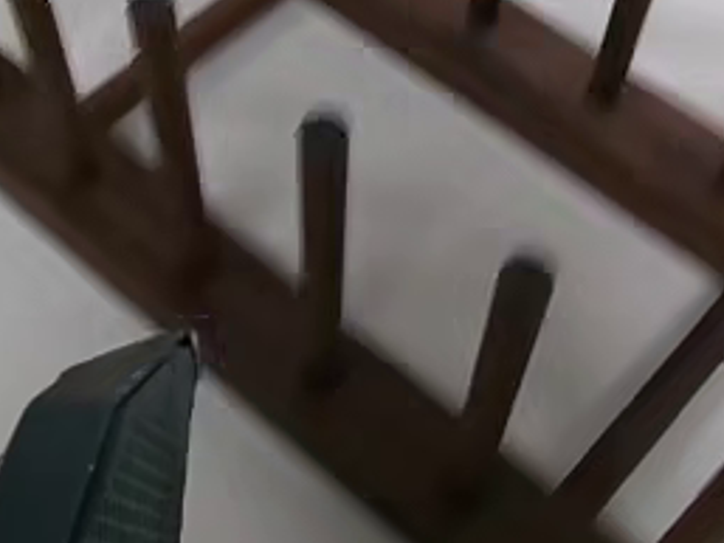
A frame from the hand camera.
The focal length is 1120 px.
Q1. What distance is the wooden dish rack at pixel x=449, y=305 from the camera at? A rough figure will do.
A1. 10 inches

Q2. Along the viewing direction, how far away is the surface at x=407, y=499? A rough figure will do.
A2. 8 inches

Q3. Depth to the surface at x=480, y=462, please. A rough figure will do.
A3. 8 inches

Q4. Need depth of the surface at x=621, y=510 from the camera. A rough figure will do.
A4. 9 inches

Q5. I want to know how far the surface at x=443, y=32 is from the camera. A rough figure will do.
A5. 11 inches

Q6. How far is the surface at x=257, y=372 from me, looking through this camera? A rough figure will do.
A6. 9 inches

Q7. Depth to the surface at x=319, y=308, please. A rough figure will do.
A7. 8 inches

Q8. I want to know how far the wooden dish rack at pixel x=449, y=305 is from the surface at x=319, y=308. A rough figure will do.
A8. 2 inches

